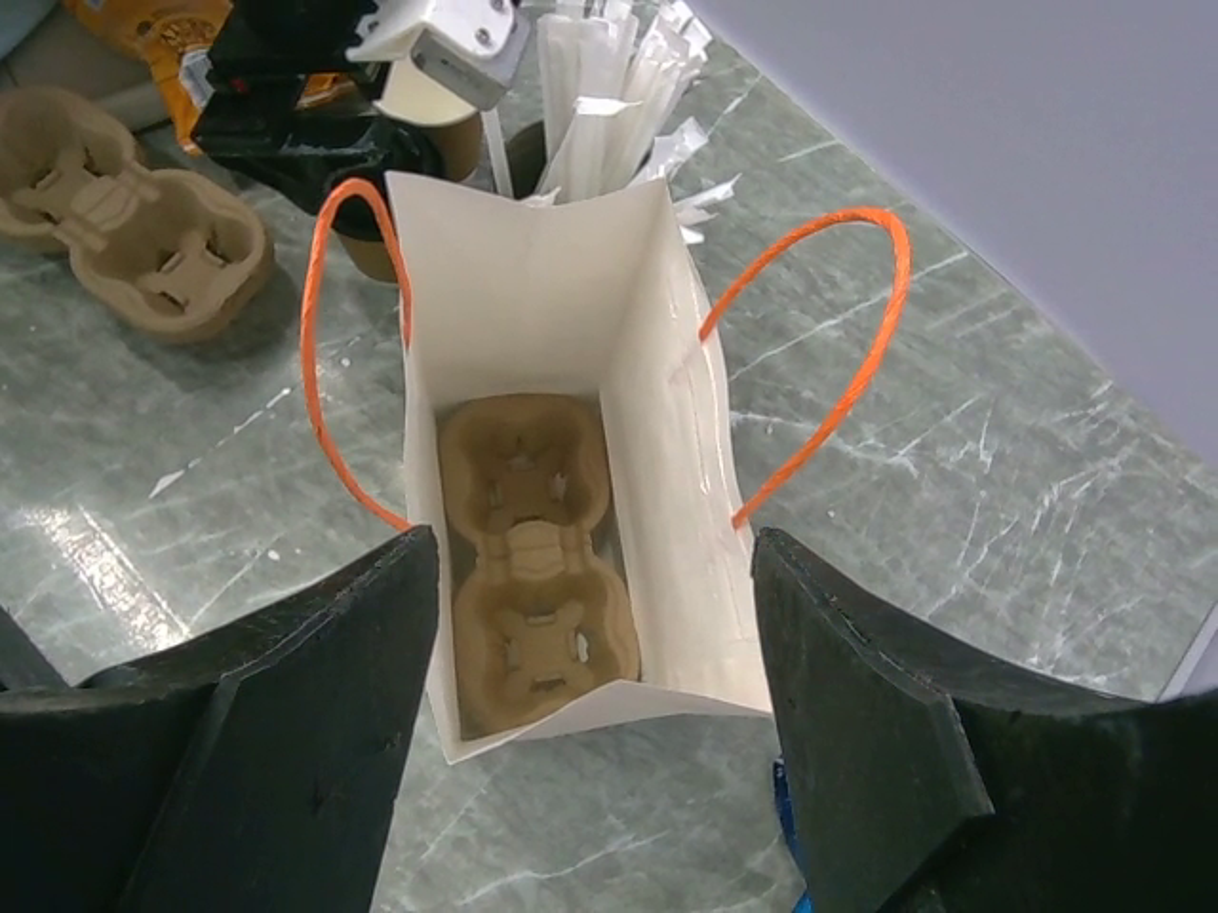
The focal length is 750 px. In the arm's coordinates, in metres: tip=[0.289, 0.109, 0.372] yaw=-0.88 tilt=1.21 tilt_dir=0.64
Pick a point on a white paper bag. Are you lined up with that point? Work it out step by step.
White paper bag: at (705, 495)
Where the gripper would land if it went straight down: (542, 658)
Error right in the picture ≈ 0.056 m
Error up in the picture ≈ 0.050 m
Picture right, in the arm's axes = (cos(yaw), sin(yaw)) = (cos(-0.88), sin(-0.88)) = (0.637, -0.771)
Picture up, in the arm's axes = (-sin(yaw), cos(yaw)) = (0.771, 0.637)
Move = error right × picture right + error up × picture up = 0.056 × (0.637, -0.771) + 0.050 × (0.771, 0.637) = (0.074, -0.011) m
Target = tip + move = (0.289, 0.109) + (0.074, -0.011) = (0.363, 0.098) m
Distance to move = √(0.074² + (-0.011)²) = 0.075 m
Lined up (within 0.02 m)? 0.075 ≥ 0.02, so no
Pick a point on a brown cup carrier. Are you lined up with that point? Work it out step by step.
Brown cup carrier: at (533, 571)
Where the gripper would land if it went straight down: (542, 658)
Error right in the picture ≈ -0.008 m
Error up in the picture ≈ 0.050 m
Picture right, in the arm's axes = (cos(yaw), sin(yaw)) = (cos(-0.88), sin(-0.88)) = (0.637, -0.771)
Picture up, in the arm's axes = (-sin(yaw), cos(yaw)) = (0.771, 0.637)
Move = error right × picture right + error up × picture up = -0.008 × (0.637, -0.771) + 0.050 × (0.771, 0.637) = (0.033, 0.038) m
Target = tip + move = (0.289, 0.109) + (0.033, 0.038) = (0.322, 0.147) m
Distance to move = √(0.033² + 0.038²) = 0.050 m
Lined up (within 0.02 m)? 0.050 ≥ 0.02, so no
